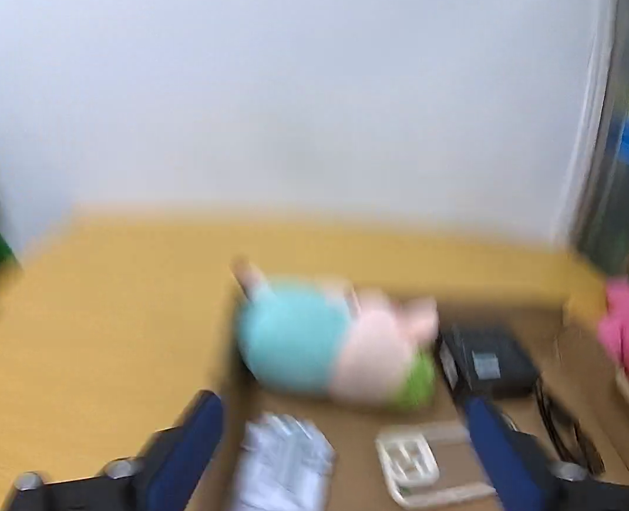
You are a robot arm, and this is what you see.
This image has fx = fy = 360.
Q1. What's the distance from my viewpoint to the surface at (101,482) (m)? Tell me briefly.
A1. Depth: 0.062 meters.

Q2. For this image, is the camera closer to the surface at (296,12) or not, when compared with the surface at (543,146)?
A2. Yes.

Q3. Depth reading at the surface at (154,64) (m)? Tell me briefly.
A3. Roughly 0.661 meters from the viewpoint.

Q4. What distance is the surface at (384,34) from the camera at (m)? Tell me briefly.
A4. About 0.674 meters.

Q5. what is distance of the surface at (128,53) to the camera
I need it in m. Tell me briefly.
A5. Roughly 0.639 meters from the viewpoint.

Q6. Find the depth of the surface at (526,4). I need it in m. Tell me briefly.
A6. About 0.627 meters.

